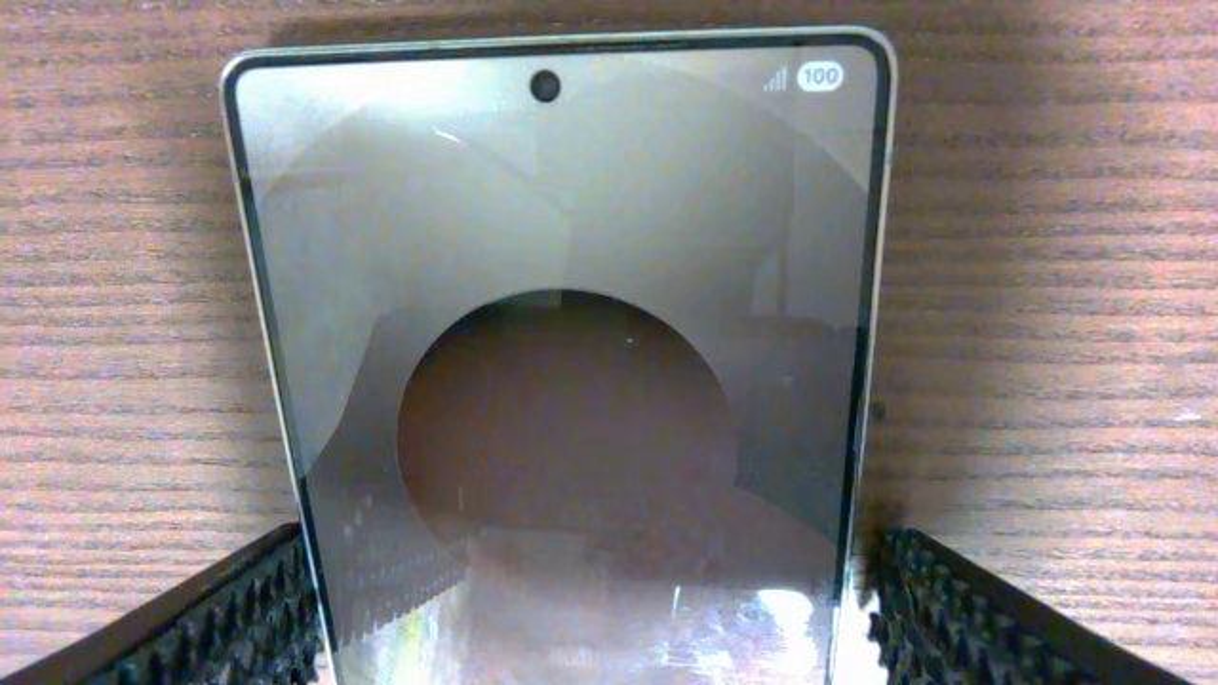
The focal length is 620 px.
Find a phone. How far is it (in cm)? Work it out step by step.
Location: (564, 217)
Endpoints: (269, 355), (870, 355)
Span in pixels = 870 - 269 = 601 px
True span ≈ 7.8 cm
Distance from the camera = focal length × true span / span in pixels = 620 × 7.8 / 601 = 8.0 cm
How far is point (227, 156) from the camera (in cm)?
8.3
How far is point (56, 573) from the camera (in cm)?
10.3
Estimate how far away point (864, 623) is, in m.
0.099
